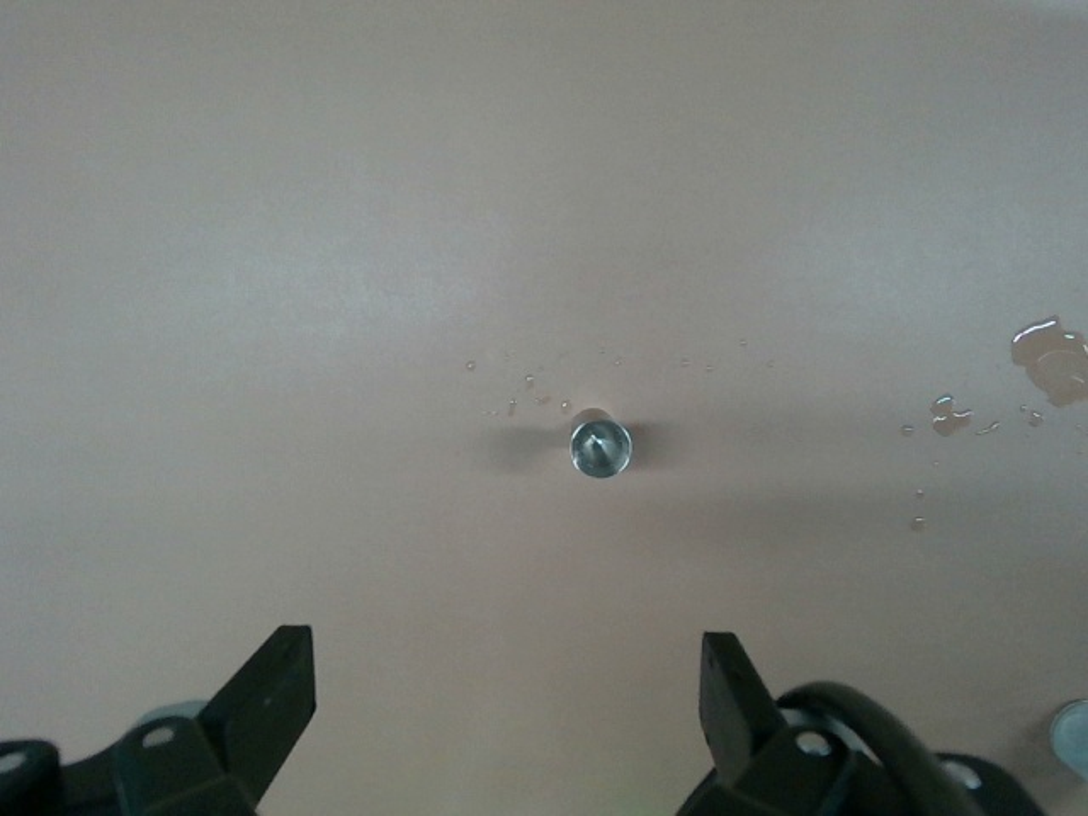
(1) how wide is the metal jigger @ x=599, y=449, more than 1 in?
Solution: Yes.
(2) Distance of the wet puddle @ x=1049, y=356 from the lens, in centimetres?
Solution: Approx. 61.5 cm.
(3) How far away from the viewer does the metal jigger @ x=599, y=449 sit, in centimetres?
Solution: Approx. 59.2 cm.
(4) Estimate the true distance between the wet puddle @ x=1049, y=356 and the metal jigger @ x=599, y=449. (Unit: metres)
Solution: Approx. 0.436 m.
